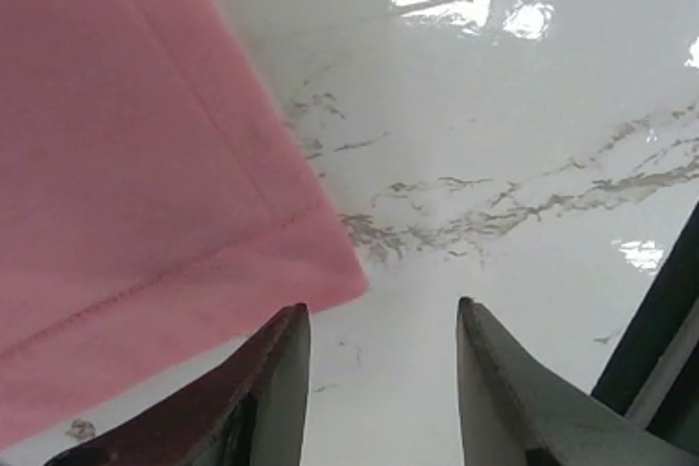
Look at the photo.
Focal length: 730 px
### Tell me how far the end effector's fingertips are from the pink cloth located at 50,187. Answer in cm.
My estimate: 7.1 cm.

